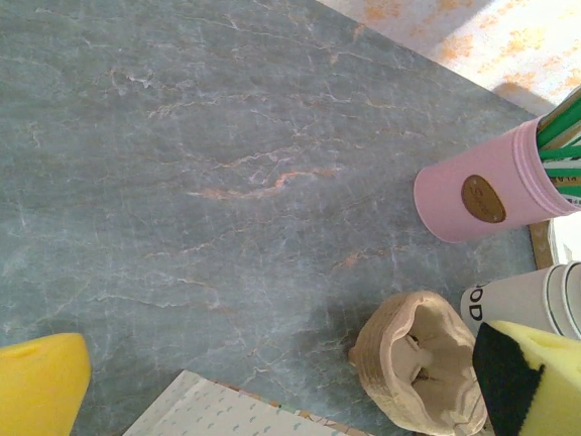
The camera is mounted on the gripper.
### Is the width of the oval brown label above 0.08 m?
nope

### So how long's the oval brown label in m? Roughly is fine.
0.06 m

### Give me the depth of the oval brown label. Give it in m. Roughly is fine.
0.42 m

